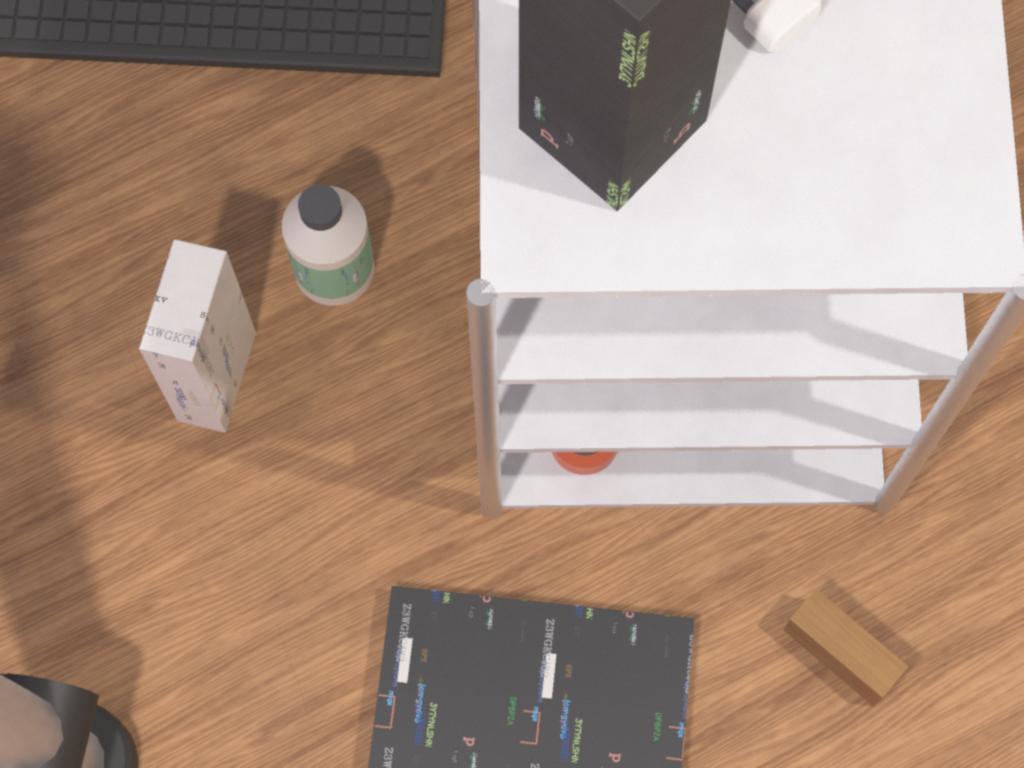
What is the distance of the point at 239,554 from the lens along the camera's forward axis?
1517 millimetres

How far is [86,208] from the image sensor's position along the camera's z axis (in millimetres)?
1599

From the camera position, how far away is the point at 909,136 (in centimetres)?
112.1

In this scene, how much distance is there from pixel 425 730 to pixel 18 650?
298mm

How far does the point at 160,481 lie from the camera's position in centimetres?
153.3

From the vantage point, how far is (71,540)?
4.988 ft

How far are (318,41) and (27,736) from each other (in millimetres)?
613

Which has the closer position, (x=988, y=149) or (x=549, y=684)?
(x=988, y=149)

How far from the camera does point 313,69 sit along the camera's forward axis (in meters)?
1.63

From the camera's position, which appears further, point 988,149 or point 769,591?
point 769,591

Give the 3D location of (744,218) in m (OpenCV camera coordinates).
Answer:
(0.122, -0.087, 1.107)

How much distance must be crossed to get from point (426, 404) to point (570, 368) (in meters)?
0.33

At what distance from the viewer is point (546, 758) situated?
145.2 cm

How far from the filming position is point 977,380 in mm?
1223

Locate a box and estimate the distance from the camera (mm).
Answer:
[198,335], 1390 mm

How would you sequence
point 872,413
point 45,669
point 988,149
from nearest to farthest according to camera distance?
point 988,149 < point 872,413 < point 45,669

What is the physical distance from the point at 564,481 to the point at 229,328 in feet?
0.87

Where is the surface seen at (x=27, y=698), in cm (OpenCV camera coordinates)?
(-29.2, 18.9, 126.7)
